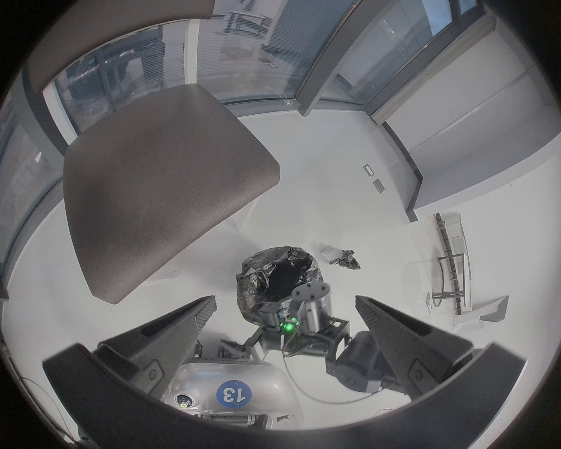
Operator: 100 cm — is the spot at [396, 166] closer than that to the camera? Return a boolean.
Robot: false
Operator: Tell which is farther away: the spot at [193, 142] or the spot at [259, 242]. Answer in a sentence.
Robot: The more distant is the spot at [259, 242].
Operator: Which is the more distant of the spot at [184, 268] and the spot at [295, 90]? Tell me briefly.
Robot: The spot at [295, 90].
Operator: Length of the straight line joining the spot at [171, 146] and the spot at [295, 90]? No need to be exact. Tell me briefly.
Robot: Around 117 cm, point to point.
Operator: Distance of the spot at [171, 146] from the lens? No need to be exact. Answer in a sentence.
Robot: The depth is 20 cm.
Operator: What's the camera depth reading for the spot at [356, 175]? No need to be exact. Answer in a sentence.
Robot: I'd say 109 cm.
